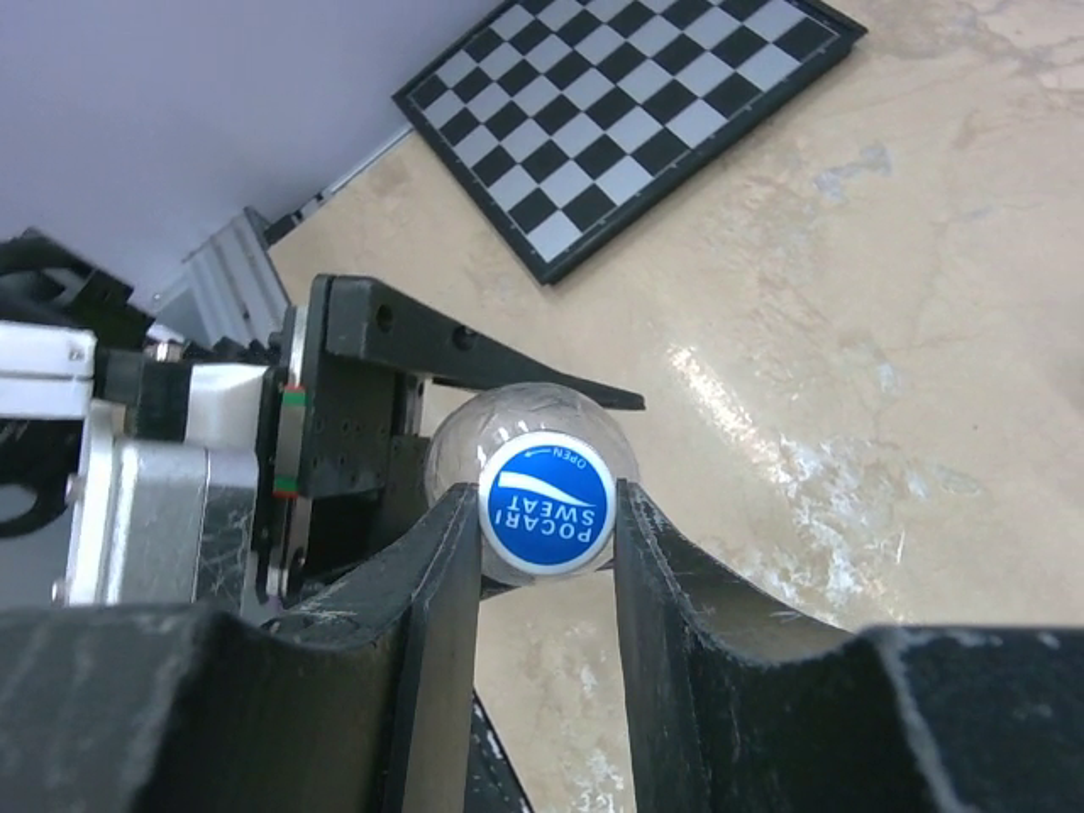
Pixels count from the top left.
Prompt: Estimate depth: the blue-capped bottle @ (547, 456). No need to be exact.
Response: Looks like 131 mm.

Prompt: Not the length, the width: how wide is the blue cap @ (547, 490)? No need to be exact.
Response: Best guess: 26 mm.

